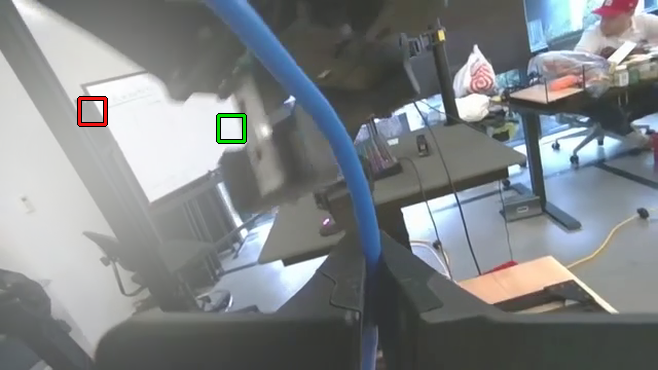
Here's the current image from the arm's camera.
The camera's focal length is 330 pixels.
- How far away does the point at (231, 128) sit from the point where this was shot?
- It's about 2.990 m away.
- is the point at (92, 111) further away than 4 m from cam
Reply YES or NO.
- NO
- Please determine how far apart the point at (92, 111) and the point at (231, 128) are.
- My estimate is 1.043 m.
